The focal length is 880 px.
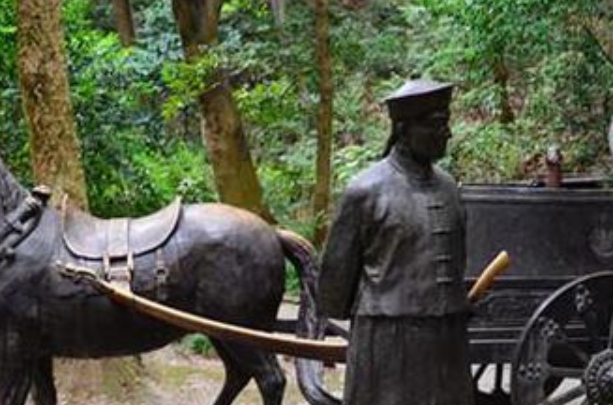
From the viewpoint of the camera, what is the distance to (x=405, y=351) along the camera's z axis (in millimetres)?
3656

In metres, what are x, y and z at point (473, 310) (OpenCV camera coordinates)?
(0.74, 0.48, 3.87)

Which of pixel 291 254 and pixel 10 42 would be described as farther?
pixel 10 42

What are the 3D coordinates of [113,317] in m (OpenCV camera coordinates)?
(-1.05, 0.63, 4.81)

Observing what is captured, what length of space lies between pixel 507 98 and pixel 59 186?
31.8 ft

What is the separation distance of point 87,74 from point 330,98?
3233 mm

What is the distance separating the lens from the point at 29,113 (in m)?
6.75

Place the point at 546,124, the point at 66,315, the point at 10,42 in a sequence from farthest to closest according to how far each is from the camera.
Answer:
1. the point at 546,124
2. the point at 10,42
3. the point at 66,315

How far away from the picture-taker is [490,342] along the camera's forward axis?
4694 millimetres

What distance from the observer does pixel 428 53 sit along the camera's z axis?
50.8 ft

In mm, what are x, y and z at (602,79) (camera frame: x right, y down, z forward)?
(4154, -1718, 12340)

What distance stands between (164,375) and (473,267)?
3.46m

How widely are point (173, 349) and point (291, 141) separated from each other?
10511mm

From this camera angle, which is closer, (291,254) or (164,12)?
(291,254)

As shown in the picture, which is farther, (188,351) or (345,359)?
(188,351)

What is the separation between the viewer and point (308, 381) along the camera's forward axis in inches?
186

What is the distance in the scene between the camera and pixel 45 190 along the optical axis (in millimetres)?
4878

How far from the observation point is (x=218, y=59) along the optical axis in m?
9.95

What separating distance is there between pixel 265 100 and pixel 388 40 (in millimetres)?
5209

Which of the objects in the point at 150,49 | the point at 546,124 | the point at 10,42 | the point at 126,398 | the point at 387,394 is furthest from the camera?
the point at 150,49

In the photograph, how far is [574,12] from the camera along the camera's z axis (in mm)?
11782

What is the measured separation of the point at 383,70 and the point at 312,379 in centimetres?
1461

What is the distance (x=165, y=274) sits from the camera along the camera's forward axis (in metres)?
4.82
